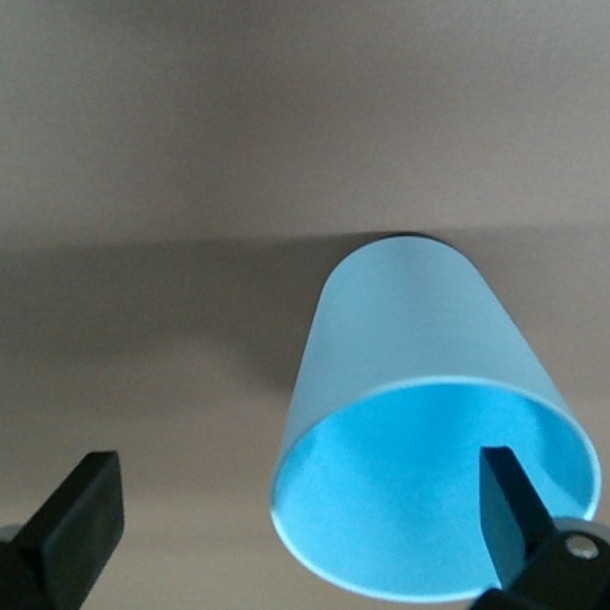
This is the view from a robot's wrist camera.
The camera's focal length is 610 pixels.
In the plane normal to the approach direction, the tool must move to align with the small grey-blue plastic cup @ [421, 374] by 2.8cm right and 3.3cm up.
